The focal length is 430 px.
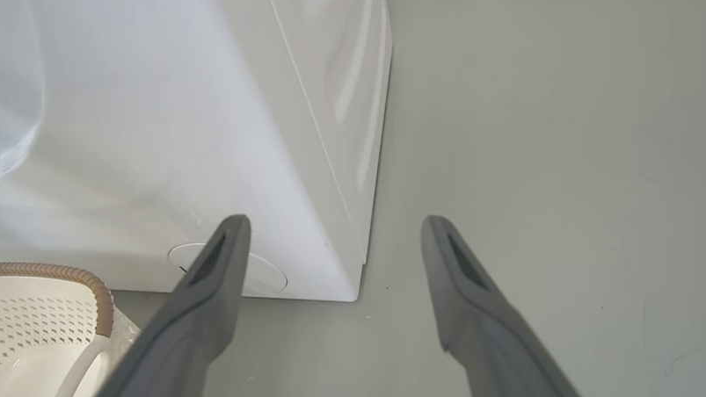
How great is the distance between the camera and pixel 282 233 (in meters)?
0.299

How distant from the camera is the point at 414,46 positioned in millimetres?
611

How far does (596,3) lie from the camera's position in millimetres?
579

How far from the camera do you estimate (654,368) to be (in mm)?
334

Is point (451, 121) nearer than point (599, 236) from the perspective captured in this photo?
No

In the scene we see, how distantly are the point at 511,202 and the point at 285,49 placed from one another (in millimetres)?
295

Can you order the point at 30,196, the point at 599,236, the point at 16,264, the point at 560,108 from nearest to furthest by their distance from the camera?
the point at 30,196, the point at 16,264, the point at 599,236, the point at 560,108

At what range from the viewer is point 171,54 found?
0.181 meters

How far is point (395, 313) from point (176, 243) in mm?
197

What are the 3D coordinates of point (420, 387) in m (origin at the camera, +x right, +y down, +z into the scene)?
(0.054, 0.148, 0.359)

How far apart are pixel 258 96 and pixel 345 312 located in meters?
0.260

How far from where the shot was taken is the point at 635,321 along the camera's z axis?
35.4cm

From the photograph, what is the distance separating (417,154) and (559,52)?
0.233m

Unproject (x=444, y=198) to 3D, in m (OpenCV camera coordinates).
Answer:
(0.095, 0.000, 0.456)

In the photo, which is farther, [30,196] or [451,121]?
[451,121]

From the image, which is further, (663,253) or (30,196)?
(663,253)

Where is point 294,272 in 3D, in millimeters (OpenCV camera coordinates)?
(-46, 59, 351)

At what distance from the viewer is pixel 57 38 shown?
0.180 m

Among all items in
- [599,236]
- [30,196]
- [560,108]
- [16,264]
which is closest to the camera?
[30,196]

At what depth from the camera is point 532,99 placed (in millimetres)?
508

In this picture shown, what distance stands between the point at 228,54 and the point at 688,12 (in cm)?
61.2

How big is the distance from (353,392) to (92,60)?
310 millimetres

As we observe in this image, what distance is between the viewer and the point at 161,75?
191 mm
